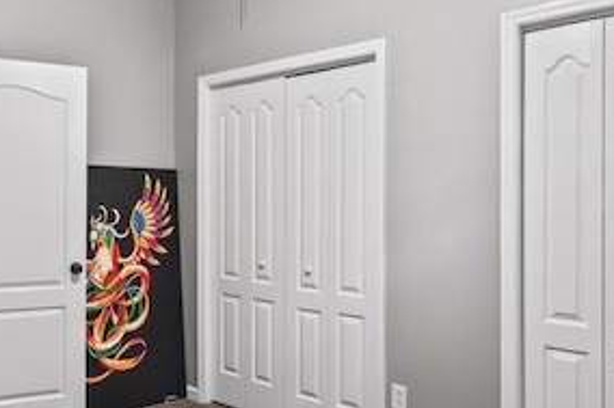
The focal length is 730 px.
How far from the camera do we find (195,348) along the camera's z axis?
14.3 feet

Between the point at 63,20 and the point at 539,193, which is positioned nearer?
the point at 539,193

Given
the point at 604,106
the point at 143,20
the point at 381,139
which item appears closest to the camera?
the point at 604,106

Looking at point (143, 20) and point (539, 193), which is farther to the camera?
point (143, 20)

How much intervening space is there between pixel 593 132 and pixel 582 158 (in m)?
0.10

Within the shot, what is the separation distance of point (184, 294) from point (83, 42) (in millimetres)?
1613

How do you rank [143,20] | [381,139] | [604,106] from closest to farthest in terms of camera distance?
[604,106] → [381,139] → [143,20]

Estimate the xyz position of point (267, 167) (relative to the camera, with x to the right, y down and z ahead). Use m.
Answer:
(-0.23, -0.20, 4.09)

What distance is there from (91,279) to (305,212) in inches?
49.0

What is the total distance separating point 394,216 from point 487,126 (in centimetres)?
57

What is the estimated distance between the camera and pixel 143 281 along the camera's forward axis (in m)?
4.22

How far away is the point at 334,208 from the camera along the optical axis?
12.4 feet

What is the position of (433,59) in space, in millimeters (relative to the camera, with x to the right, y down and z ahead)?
(521, -622, 3397)

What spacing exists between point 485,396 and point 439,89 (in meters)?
1.32

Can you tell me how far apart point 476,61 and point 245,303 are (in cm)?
180

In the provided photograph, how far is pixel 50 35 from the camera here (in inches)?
150

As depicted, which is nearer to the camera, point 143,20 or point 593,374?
point 593,374

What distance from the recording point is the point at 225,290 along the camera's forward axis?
14.1 ft

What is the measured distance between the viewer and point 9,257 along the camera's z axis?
3445mm

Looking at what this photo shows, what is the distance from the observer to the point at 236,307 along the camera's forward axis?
4233mm

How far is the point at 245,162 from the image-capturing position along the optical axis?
420 centimetres

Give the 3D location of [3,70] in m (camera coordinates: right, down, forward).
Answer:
(-1.50, -0.67, 3.44)

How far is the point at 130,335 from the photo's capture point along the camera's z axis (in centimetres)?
413
